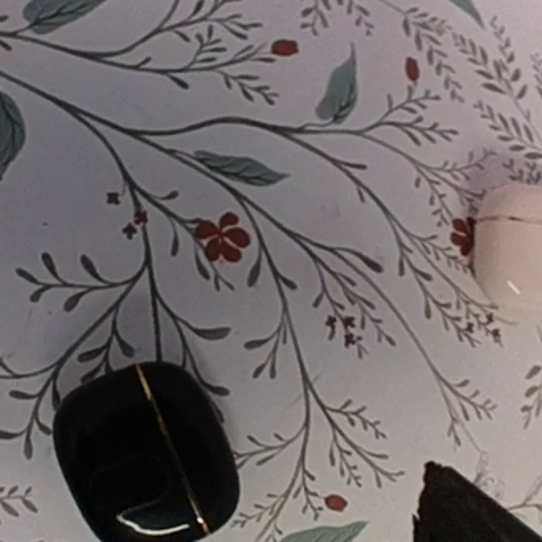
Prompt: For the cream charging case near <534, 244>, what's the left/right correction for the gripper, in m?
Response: right: 0.113 meters

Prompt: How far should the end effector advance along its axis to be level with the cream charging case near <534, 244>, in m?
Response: 0.077 meters

